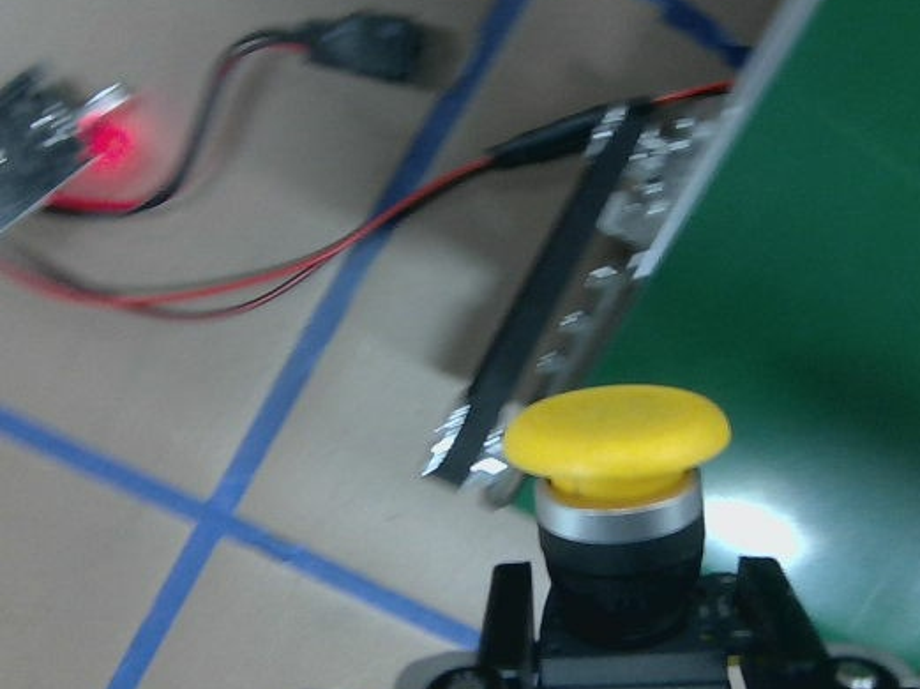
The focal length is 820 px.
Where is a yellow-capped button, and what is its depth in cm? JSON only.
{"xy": [613, 446], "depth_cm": 14.1}
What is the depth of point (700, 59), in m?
0.289
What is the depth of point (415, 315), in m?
0.299
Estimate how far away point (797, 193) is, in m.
0.228
